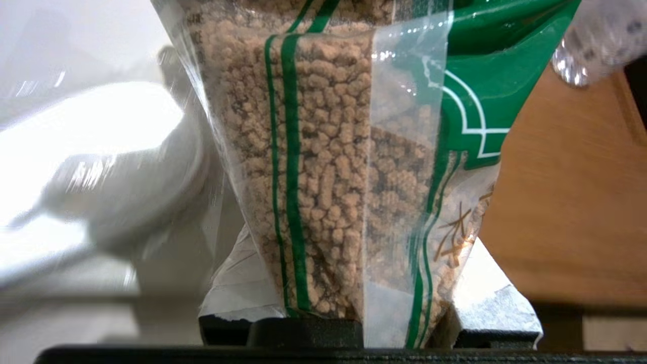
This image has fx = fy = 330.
How far is pixel (139, 284) from me, looking through this camera (inches)? A rough figure will do. Use a full sentence.
Answer:
Along the camera's viewing axis, pixel (139, 284) is 10 inches out.
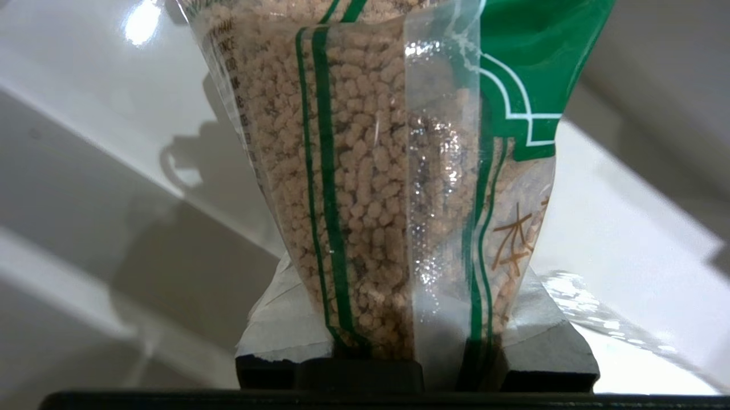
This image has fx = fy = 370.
How far is pixel (115, 124) from me, looking through this camera (inches)? A rough figure will do. Use a full sentence.
Answer:
Along the camera's viewing axis, pixel (115, 124) is 11 inches out.
